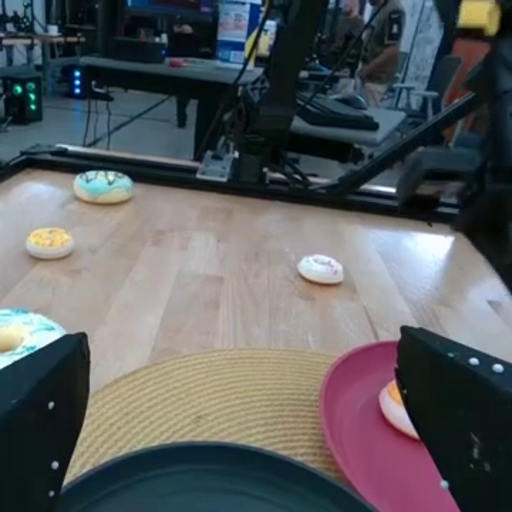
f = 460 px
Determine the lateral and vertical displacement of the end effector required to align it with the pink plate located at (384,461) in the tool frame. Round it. 0.10m right and 0.16m down to line up with the pink plate located at (384,461).
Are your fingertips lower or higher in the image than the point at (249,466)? The fingertips are higher in the image.
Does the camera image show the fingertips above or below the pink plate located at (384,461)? In the camera image, the fingertips are above the pink plate located at (384,461).
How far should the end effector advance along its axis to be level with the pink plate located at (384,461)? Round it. About 0.13m, forward only.
